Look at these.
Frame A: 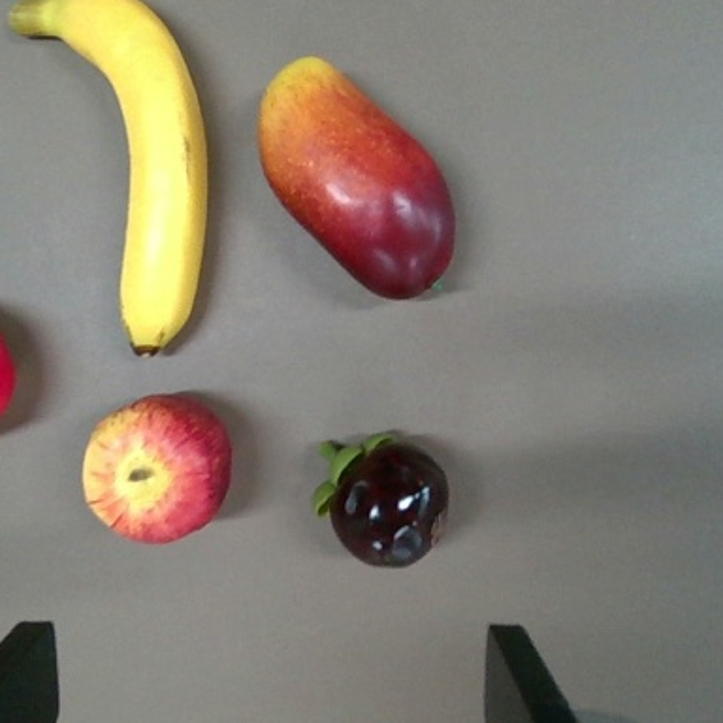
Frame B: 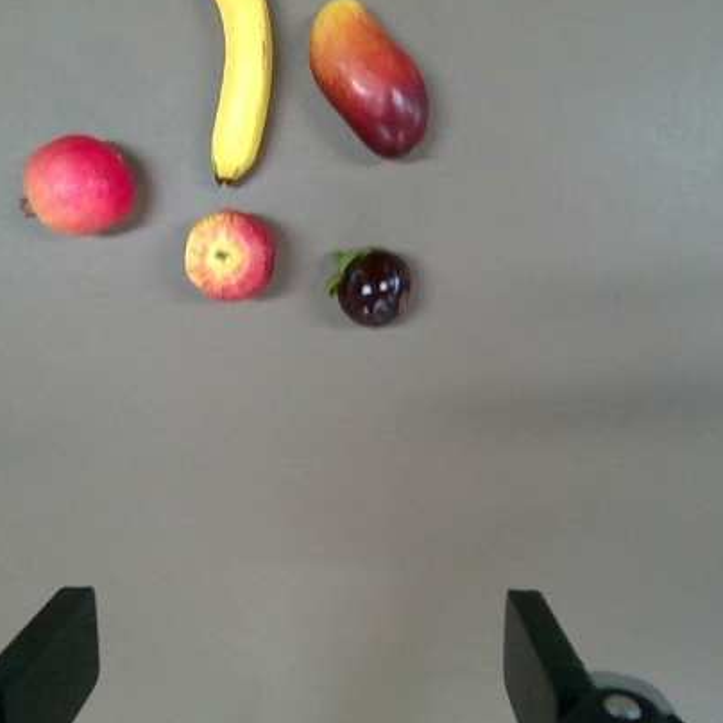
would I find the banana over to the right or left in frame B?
left
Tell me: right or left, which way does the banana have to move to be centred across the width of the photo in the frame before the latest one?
right
